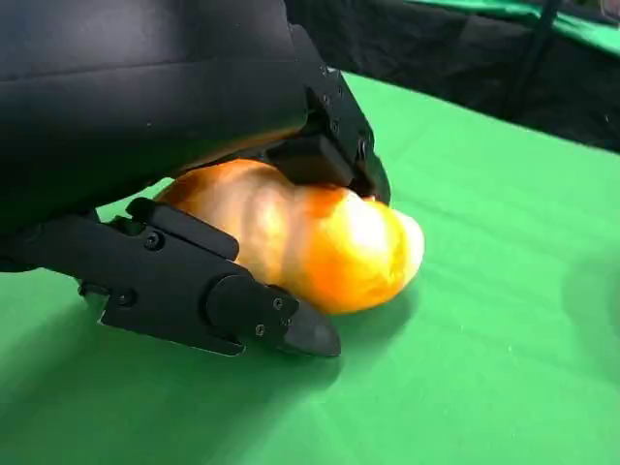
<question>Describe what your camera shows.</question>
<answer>A black robotic gripper closes around a shiny golden-brown, bread-like item on a bright green surface, with dark material in the background.</answer>
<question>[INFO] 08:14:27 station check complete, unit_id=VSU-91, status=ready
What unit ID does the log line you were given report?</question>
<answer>VSU-91</answer>
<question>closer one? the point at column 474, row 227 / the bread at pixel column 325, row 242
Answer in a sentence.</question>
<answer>The bread at pixel column 325, row 242 is closer.</answer>
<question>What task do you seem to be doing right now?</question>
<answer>I seem to be grasping a bread-like item on a green surface with my black gripper.</answer>
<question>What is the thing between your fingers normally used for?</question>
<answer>Eating, as it looks like bread</answer>
